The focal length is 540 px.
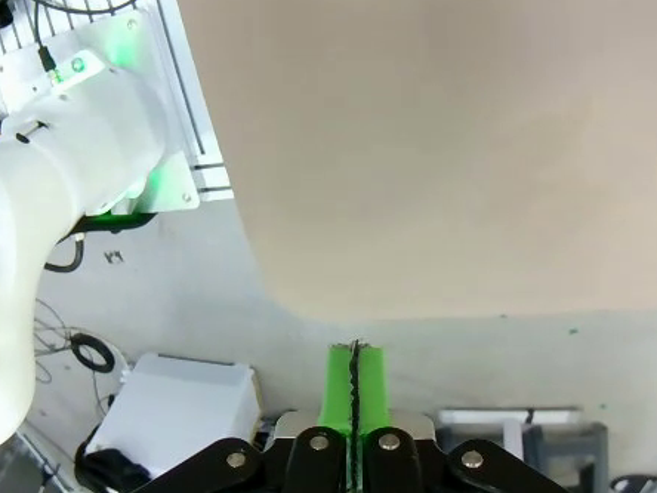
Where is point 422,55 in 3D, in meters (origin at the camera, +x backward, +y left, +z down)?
(-0.347, -0.064, -0.130)

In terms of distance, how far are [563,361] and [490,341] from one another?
0.858ft

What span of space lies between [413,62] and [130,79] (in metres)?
0.329

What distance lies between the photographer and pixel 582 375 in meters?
1.595

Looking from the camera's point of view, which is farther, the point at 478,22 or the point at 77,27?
the point at 77,27

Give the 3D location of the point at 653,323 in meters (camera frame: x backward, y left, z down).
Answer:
(-1.431, -0.995, 0.238)

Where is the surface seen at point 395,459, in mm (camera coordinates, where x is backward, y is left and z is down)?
(-99, -13, 41)

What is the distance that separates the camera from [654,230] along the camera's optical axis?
1.247 ft

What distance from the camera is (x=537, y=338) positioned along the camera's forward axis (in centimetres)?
154.3

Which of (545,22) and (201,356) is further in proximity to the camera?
(201,356)

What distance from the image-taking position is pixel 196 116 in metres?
0.570

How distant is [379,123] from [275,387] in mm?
1636

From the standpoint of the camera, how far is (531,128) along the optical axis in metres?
0.360

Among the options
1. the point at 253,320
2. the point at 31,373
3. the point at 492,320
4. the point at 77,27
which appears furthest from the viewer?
the point at 253,320

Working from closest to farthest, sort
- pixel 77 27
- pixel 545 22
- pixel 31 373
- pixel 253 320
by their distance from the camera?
1. pixel 545 22
2. pixel 31 373
3. pixel 77 27
4. pixel 253 320

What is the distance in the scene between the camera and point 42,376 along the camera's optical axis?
2218mm

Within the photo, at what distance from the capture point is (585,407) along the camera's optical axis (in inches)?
65.99

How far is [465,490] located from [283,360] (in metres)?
1.754

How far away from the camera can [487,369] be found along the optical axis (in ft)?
5.421

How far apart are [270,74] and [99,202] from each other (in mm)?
237

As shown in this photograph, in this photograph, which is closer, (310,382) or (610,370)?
(610,370)

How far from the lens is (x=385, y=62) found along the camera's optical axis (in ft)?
1.168

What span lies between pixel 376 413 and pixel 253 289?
1557 millimetres
